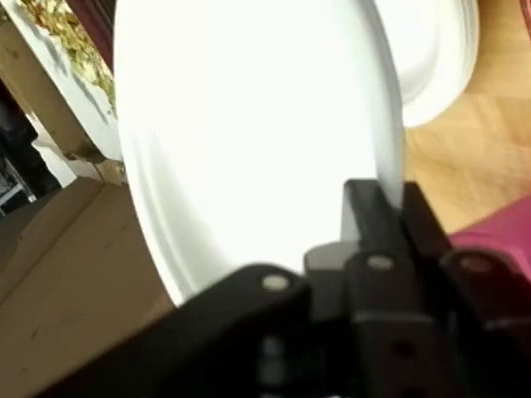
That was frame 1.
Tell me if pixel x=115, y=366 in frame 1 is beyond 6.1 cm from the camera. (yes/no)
yes

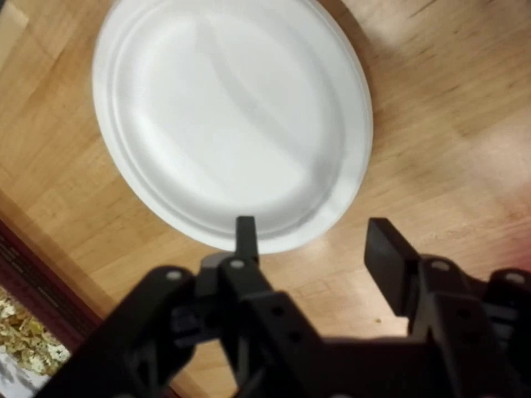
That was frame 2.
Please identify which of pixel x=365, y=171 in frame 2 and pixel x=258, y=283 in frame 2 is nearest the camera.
pixel x=258, y=283 in frame 2

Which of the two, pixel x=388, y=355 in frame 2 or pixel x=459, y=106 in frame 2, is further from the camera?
pixel x=459, y=106 in frame 2

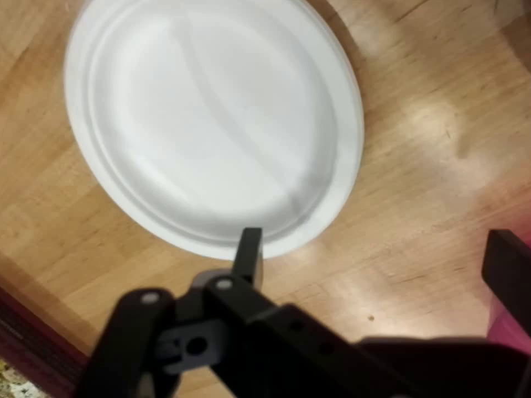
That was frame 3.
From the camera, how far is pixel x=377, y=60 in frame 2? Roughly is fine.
18 cm

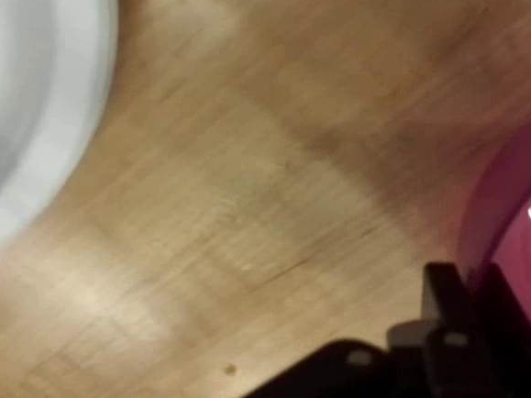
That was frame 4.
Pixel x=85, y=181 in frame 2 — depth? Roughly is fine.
29 cm

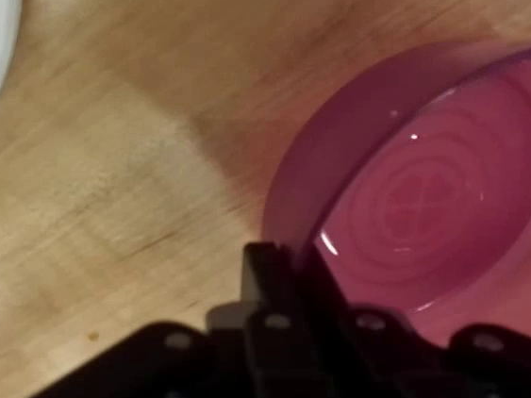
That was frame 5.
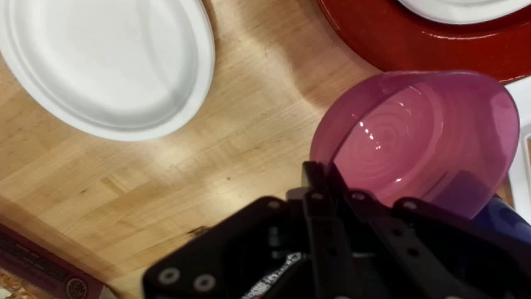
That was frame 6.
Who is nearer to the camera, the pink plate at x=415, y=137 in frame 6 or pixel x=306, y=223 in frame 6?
pixel x=306, y=223 in frame 6

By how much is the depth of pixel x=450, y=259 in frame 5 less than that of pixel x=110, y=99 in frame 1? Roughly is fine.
51 cm

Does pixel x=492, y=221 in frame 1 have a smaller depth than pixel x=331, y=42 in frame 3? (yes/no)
no

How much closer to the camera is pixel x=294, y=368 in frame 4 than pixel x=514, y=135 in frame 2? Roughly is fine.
6 cm

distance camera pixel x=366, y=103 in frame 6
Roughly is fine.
14 cm

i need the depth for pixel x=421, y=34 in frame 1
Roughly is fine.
30 cm

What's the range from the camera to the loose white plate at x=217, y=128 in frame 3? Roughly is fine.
21 cm

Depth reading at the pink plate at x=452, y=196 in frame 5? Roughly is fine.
21 cm

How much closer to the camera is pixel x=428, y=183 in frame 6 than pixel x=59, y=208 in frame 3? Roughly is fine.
8 cm

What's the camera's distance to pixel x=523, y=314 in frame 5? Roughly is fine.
22 cm

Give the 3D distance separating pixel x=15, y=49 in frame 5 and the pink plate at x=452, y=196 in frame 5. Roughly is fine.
13 cm

